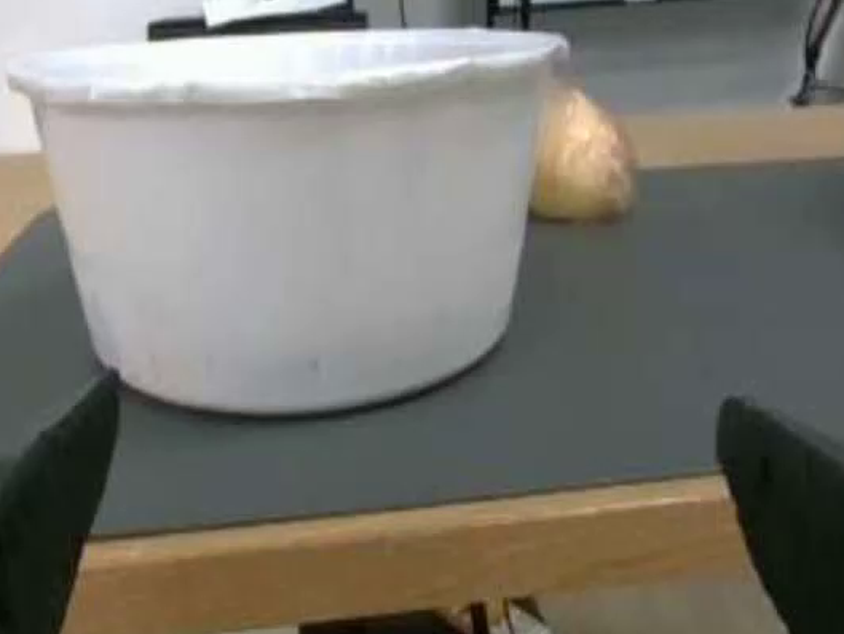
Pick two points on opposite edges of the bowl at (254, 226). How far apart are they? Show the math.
True span ≈ 17.8 cm
Endpoints: (64, 236), (526, 212)
Span in the image = √((526 - 64)² + (236 - 212)²) = 463 px
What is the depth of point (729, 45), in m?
3.088
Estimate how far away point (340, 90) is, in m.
0.235
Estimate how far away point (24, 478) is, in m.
0.098
